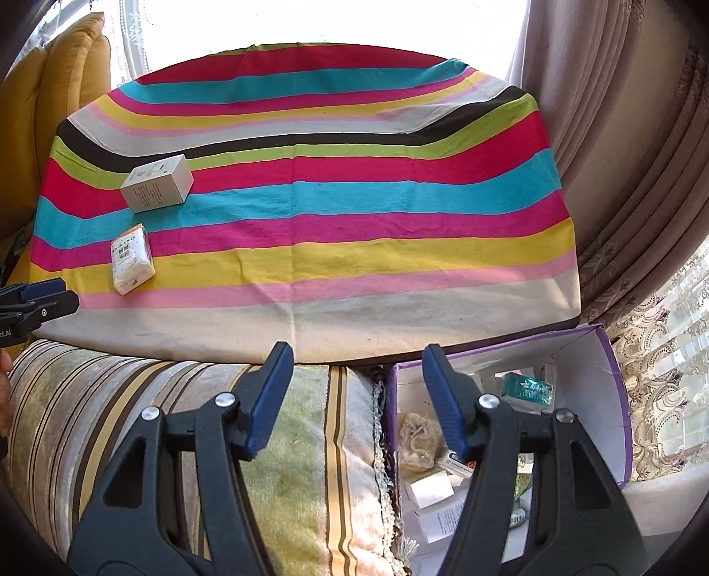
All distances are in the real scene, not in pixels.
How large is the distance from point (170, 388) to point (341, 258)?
19.8cm

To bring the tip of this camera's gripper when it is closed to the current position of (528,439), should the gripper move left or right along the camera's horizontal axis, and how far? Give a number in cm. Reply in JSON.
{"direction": "right", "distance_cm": 4.9}

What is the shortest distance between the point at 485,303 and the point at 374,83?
528mm

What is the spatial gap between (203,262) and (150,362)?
0.396 feet

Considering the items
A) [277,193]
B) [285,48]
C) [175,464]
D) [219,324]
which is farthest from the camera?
[285,48]

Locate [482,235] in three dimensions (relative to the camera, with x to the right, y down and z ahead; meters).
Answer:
(0.156, -0.052, 0.317)

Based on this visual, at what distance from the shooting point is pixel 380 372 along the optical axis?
235 millimetres

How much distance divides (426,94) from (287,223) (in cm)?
43.8

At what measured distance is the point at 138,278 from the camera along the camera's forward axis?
224mm

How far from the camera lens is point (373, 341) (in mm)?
229

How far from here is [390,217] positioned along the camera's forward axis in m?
0.315

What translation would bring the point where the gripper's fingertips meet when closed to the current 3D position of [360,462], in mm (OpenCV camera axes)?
(0, 84, 17)

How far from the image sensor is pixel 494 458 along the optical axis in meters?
0.049

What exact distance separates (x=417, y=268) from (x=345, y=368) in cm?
12.4

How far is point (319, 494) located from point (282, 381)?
0.254 ft

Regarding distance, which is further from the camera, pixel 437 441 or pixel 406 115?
pixel 406 115

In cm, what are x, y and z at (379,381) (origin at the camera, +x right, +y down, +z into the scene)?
(1.9, 9.4, 23.1)

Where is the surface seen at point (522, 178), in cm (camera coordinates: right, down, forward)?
(24.3, -14.4, 33.4)

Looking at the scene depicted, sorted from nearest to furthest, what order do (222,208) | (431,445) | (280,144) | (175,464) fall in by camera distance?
(175,464) < (431,445) < (222,208) < (280,144)

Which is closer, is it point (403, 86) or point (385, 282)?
point (385, 282)

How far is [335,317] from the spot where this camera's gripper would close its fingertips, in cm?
11.2

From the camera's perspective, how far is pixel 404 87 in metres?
0.502

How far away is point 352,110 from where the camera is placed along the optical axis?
490mm

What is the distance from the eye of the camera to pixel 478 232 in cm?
31.9

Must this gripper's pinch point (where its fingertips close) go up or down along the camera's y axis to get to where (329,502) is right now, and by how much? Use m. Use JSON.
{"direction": "down", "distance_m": 0.085}

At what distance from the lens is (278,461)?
0.119 meters
